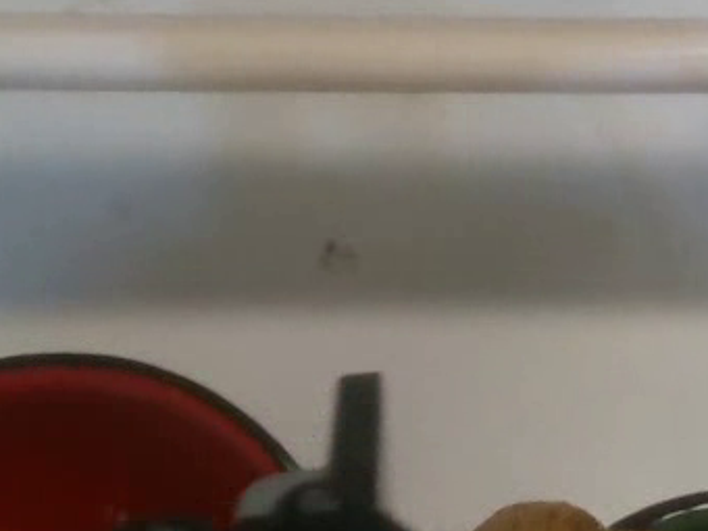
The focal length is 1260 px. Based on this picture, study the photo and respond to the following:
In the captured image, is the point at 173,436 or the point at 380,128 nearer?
the point at 173,436

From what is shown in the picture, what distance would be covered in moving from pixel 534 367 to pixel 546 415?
16 mm

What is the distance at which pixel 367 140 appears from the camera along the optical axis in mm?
426

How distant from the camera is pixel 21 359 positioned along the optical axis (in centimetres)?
34.8

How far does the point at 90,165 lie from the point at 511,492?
17.3 cm

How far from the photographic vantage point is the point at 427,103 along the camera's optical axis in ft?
1.421

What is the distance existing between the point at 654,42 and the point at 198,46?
110 mm

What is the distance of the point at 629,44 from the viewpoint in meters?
0.302

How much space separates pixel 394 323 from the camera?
15.69 inches

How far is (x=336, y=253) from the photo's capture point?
1.340 ft

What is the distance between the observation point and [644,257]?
1.345ft

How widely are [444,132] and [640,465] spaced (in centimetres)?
12.8

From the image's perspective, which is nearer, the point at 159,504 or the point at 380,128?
the point at 159,504

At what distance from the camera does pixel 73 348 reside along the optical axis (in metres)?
0.392

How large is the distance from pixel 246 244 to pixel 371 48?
0.121 meters

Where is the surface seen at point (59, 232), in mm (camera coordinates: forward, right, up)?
(410, -95, 11)

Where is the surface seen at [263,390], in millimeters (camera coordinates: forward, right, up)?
(389, -28, -38)

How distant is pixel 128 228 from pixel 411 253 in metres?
0.092

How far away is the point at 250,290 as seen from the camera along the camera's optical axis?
40.2 centimetres

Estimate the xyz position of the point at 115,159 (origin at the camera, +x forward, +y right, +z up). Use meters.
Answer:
(0.421, -0.080, 0.036)
